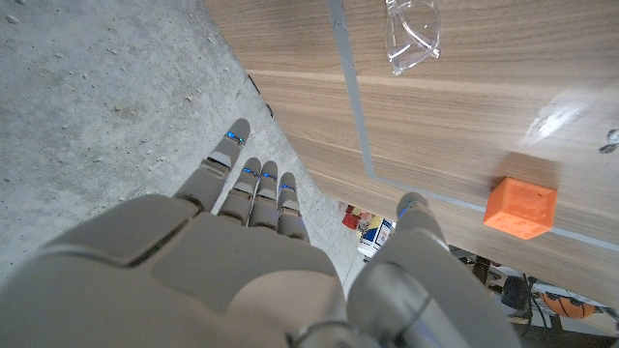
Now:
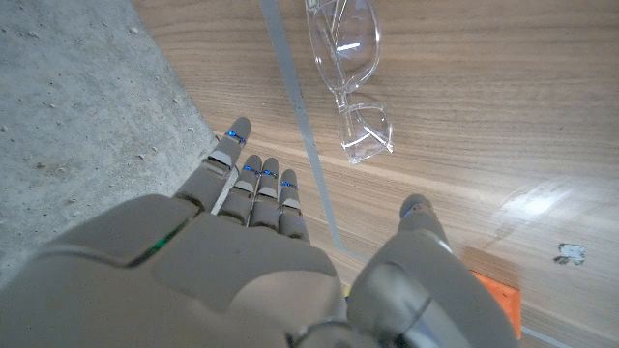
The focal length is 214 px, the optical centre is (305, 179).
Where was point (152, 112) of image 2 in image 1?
[191, 53]
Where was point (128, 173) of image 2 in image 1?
[181, 115]
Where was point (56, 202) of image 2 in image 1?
[133, 142]
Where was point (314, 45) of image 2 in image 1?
out of view
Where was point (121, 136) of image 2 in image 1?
[170, 79]
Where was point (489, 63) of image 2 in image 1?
out of view
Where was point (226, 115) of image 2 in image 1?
[259, 48]
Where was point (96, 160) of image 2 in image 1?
[155, 103]
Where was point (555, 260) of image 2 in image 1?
[601, 150]
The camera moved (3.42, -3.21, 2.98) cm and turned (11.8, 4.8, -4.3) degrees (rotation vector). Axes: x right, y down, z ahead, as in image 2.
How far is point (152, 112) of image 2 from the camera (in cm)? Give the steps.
In image 1: (191, 53)
Lens distortion: small, but non-square pixels can throw off triangulation
Estimated depth ≈ 31.9 cm
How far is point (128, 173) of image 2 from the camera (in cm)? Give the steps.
In image 1: (181, 115)
Lens distortion: small
Without the rotation = (181, 115) rotated by (-11.8, -4.8, 4.3) degrees = (166, 149)
Shift in x = 166 − 128 = 38 px
Pixels from centre = 166 − 305 = -139 px
Depth = (focal length × move right − pixels from centre × move ahead) ÷ shift = (214 × 3.42 − (-139) × 2.98) ÷ 38 = (731.88 − (-414.22)) ÷ 38 = 1146.1 ÷ 38 = 30.2 cm
